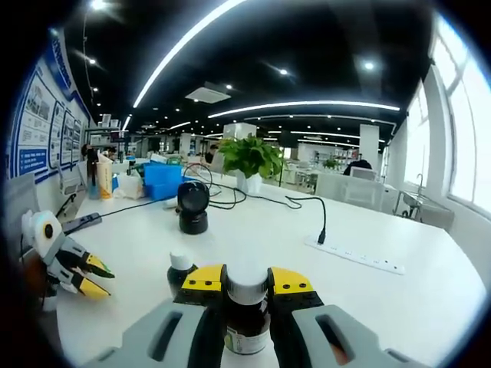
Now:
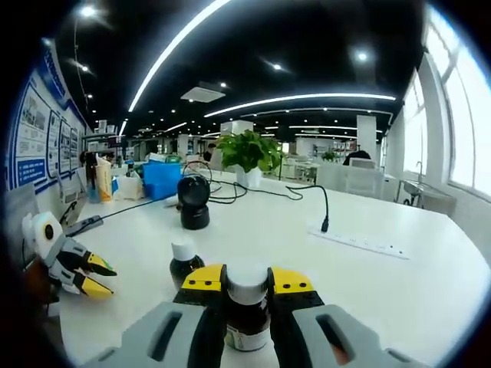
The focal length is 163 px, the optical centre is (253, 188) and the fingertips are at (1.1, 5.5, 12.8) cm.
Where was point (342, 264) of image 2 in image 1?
[336, 277]
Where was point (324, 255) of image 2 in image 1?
[320, 267]
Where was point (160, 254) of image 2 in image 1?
[158, 258]
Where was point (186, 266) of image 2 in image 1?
[183, 275]
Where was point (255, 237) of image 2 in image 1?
[252, 245]
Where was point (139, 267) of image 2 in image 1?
[136, 270]
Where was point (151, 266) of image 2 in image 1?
[148, 269]
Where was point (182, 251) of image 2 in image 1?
[179, 261]
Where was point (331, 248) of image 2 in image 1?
[327, 259]
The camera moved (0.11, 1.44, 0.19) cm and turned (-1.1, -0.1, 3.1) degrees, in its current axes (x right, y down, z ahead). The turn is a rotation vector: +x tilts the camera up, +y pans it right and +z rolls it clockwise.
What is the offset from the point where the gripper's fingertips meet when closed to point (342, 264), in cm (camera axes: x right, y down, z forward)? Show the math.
In image 1: (336, 277)
Lens distortion: too large to triangulate
Estimated depth ≈ 26.2 cm
Right of the camera ≈ 17.8 cm
Down from the camera ≈ 15.0 cm
From the fingertips = (right, down, depth) - fingertips = (17.8, 15.0, 26.2) - (1.1, 5.5, 12.8) = (16.7, 9.5, 13.4) cm
Between the fingers? no
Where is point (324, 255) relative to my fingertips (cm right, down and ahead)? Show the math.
In image 1: (320, 267)
Lens distortion: too large to triangulate
Estimated depth ≈ 29.7 cm
Right of the camera ≈ 15.1 cm
Down from the camera ≈ 14.0 cm
From the fingertips = (right, down, depth) - fingertips = (15.1, 14.0, 29.7) - (1.1, 5.5, 12.8) = (14.0, 8.5, 16.9) cm
Between the fingers? no
